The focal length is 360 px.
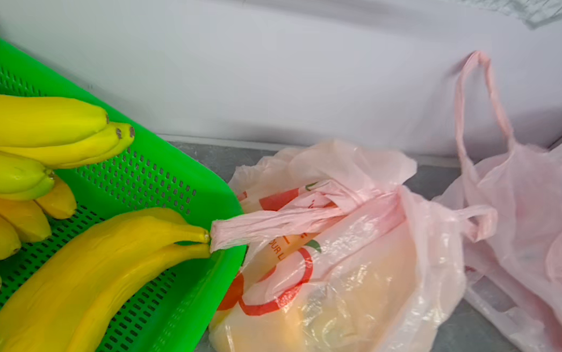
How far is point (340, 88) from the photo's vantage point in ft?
1.662

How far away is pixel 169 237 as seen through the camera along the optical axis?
11.90 inches

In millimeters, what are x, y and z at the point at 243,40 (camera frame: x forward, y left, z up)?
(424, 45, 141)

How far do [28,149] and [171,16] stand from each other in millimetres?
200

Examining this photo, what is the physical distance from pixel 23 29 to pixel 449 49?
0.496m

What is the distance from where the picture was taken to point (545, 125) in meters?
0.682

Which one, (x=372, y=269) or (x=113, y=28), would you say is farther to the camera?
(x=113, y=28)

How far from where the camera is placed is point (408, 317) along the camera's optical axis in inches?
10.35

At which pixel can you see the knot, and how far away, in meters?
(387, 199), 0.301 meters

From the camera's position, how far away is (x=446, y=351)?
0.420 m

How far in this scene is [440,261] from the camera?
0.917 ft

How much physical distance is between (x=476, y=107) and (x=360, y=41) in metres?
0.244

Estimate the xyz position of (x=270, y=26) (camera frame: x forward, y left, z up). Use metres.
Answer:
(0.421, 0.015, 0.153)

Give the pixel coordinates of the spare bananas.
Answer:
[81, 314]

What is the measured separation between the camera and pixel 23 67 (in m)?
0.320

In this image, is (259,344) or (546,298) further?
(546,298)

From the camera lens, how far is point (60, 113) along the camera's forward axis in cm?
24.6

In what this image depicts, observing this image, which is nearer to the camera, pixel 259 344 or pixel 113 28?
pixel 259 344

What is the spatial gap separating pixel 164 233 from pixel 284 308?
11.8cm
